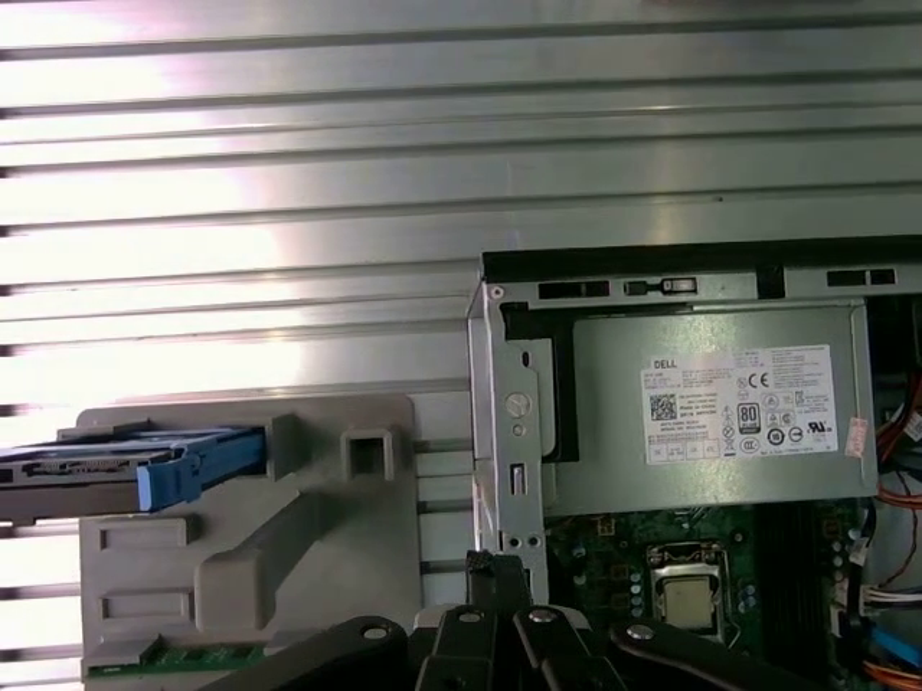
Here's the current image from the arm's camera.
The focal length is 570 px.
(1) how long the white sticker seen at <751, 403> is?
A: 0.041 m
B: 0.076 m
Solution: B
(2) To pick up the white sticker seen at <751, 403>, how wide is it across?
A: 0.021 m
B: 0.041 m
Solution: B
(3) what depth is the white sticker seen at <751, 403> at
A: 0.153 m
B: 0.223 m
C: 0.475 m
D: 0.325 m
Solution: B
